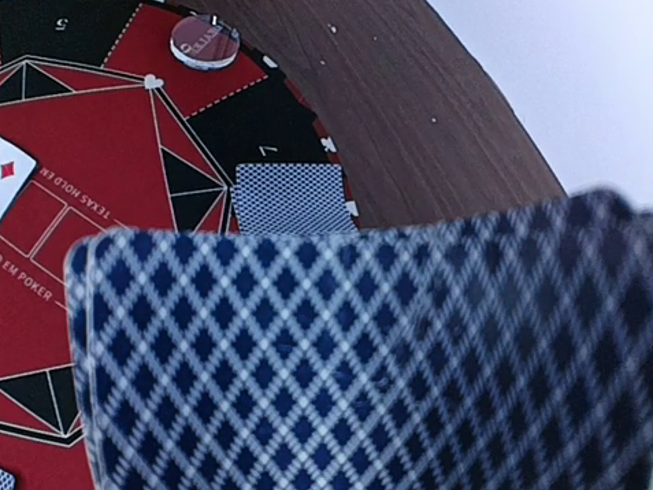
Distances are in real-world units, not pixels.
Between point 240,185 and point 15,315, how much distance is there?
0.179 meters

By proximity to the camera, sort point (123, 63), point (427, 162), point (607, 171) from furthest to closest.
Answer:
point (607, 171) > point (427, 162) > point (123, 63)

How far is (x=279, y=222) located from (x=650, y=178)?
38.9cm

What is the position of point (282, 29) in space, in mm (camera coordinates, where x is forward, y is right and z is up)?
(417, -43, 208)

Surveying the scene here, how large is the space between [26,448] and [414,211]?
0.340m

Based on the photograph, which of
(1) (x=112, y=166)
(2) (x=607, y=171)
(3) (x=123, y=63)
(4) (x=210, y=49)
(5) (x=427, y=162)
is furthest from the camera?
(2) (x=607, y=171)

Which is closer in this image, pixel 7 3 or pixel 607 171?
pixel 7 3

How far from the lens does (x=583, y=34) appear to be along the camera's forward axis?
1.339 feet

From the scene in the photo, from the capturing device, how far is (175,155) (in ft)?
1.068

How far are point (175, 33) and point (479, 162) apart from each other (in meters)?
0.313

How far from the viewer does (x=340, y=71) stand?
1.383ft

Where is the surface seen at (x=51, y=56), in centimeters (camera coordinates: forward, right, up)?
(31.4, -22.4, 15.6)

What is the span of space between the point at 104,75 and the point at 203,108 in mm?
87

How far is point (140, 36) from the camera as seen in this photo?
0.352 metres

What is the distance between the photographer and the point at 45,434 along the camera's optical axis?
227 mm

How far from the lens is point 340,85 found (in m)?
0.415

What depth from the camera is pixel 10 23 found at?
309 millimetres

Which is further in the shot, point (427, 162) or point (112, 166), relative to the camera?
point (427, 162)

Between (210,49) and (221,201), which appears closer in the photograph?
(221,201)

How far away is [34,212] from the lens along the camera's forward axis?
10.68 inches

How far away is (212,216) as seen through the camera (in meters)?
0.319

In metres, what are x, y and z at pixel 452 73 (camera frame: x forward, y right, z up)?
(0.489, 0.141, 0.195)

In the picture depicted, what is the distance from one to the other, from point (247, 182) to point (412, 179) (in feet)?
0.497
